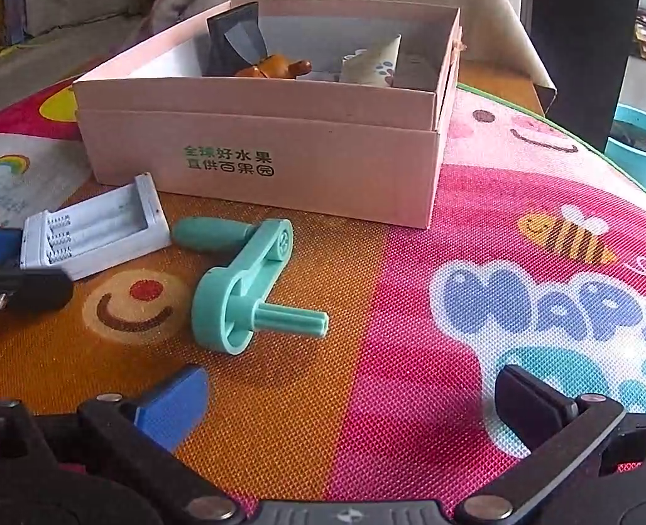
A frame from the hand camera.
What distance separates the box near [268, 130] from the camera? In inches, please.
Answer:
8.0
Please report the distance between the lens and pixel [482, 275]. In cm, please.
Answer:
19.2
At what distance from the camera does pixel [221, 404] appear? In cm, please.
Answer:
15.3
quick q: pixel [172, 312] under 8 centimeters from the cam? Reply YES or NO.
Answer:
NO
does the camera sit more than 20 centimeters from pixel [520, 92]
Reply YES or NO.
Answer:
YES
